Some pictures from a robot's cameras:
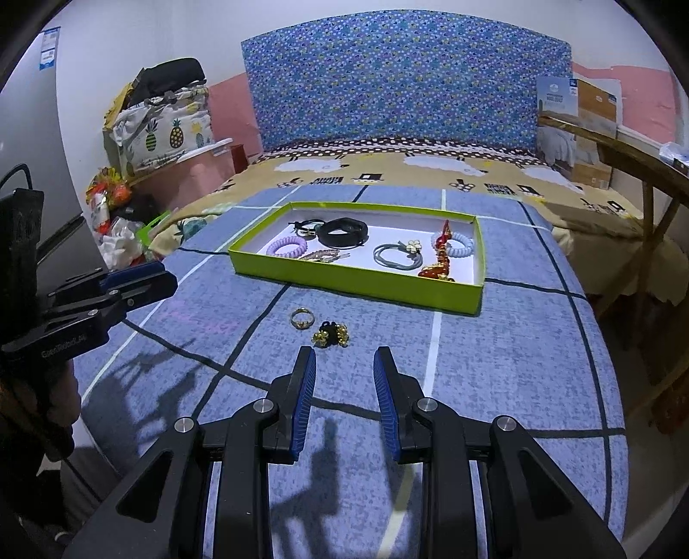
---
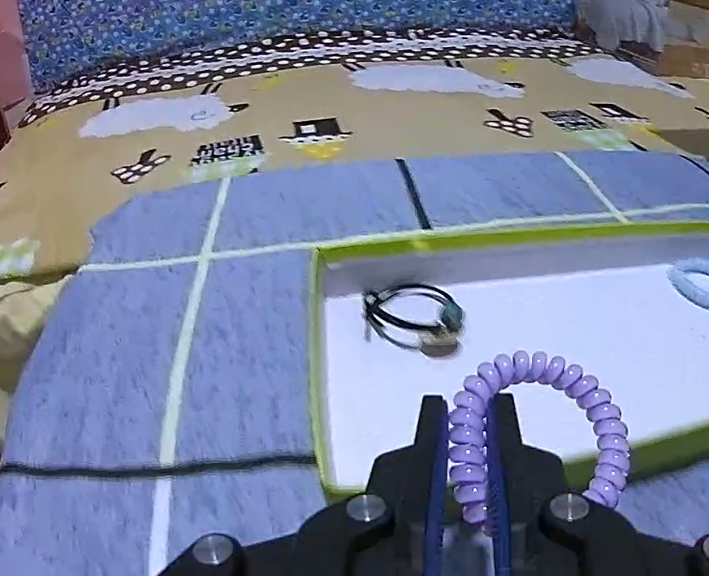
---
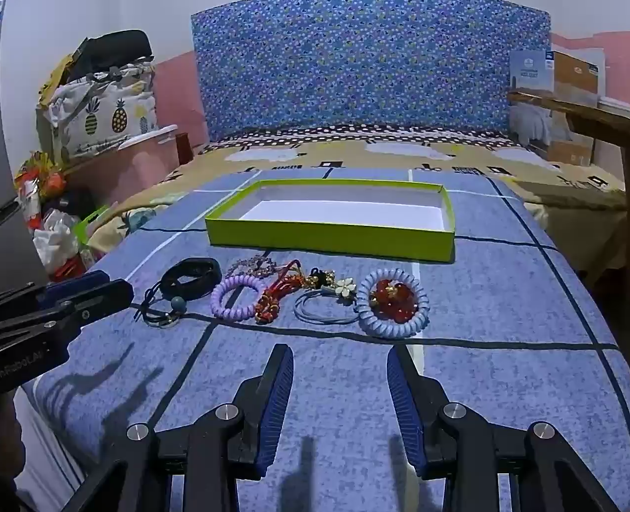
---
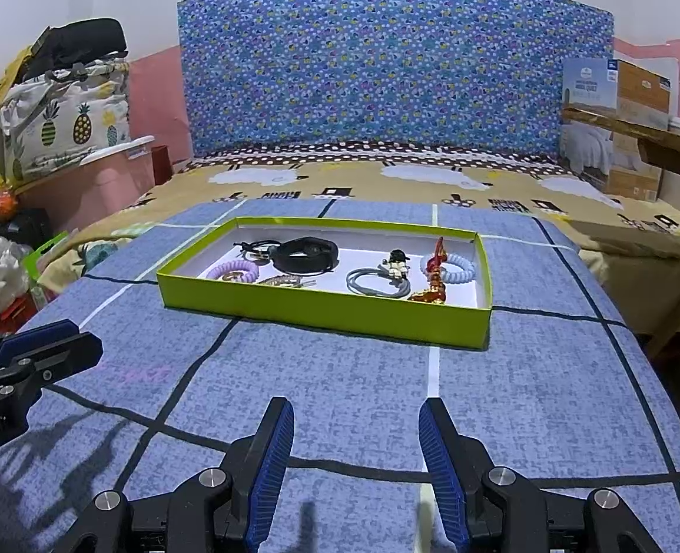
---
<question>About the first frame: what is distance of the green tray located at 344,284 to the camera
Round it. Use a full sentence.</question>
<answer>The green tray located at 344,284 lies at roughly 10 inches from the camera.</answer>
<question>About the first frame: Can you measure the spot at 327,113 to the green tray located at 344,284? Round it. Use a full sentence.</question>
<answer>Measured in 3D, the distance from the spot at 327,113 to the green tray located at 344,284 is 57 inches.</answer>
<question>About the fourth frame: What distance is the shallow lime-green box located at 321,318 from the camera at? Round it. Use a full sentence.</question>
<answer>The camera's distance to the shallow lime-green box located at 321,318 comes out to 10 inches.</answer>
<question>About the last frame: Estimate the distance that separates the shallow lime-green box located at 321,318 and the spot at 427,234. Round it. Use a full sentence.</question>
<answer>The direct distance between the shallow lime-green box located at 321,318 and the spot at 427,234 works out to 7 inches.</answer>
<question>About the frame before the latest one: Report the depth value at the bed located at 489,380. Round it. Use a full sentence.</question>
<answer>The camera is separated from the bed located at 489,380 by 6 inches.</answer>
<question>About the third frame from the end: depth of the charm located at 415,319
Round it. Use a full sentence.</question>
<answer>The estimated depth of the charm located at 415,319 from the camera is 11 inches.</answer>
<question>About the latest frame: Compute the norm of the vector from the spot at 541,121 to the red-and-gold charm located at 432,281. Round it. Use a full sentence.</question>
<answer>In the real scene, the spot at 541,121 and the red-and-gold charm located at 432,281 are separated by 58 inches, point to point.</answer>
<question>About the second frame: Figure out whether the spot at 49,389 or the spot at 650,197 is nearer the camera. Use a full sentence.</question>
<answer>Of the spot at 49,389 and the spot at 650,197, the one nearer the lens is the spot at 49,389.</answer>
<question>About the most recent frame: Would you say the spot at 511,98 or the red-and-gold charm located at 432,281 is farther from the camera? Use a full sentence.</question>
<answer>From the camera's viewpoint, the farther of the spot at 511,98 and the red-and-gold charm located at 432,281 is the spot at 511,98.</answer>
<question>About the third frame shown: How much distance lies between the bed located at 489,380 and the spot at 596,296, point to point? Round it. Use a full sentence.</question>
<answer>The vector from the bed located at 489,380 to the spot at 596,296 has a length of 34 inches.</answer>
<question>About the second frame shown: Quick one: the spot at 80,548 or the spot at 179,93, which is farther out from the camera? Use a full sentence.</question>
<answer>Of the two, the spot at 179,93 and the spot at 80,548, the farther is the spot at 179,93.</answer>
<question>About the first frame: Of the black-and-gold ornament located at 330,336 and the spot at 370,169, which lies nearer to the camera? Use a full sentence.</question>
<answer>Of the two, the black-and-gold ornament located at 330,336 and the spot at 370,169, the one nearest the camera is the black-and-gold ornament located at 330,336.</answer>
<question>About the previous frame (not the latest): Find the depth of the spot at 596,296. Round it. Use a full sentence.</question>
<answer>From the lens, the spot at 596,296 is about 24 inches away.</answer>
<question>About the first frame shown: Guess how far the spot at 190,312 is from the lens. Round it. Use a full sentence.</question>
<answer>Seen from the camera, the spot at 190,312 lies at a depth of 10 inches.</answer>
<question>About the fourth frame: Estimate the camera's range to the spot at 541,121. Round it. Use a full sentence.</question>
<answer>The depth of the spot at 541,121 is 52 inches.</answer>
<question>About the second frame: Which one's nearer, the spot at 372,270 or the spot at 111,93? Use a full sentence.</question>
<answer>From the camera's viewpoint, the closer of the spot at 372,270 and the spot at 111,93 is the spot at 372,270.</answer>
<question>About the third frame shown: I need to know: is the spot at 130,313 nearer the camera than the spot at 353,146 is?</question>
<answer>Yes.</answer>
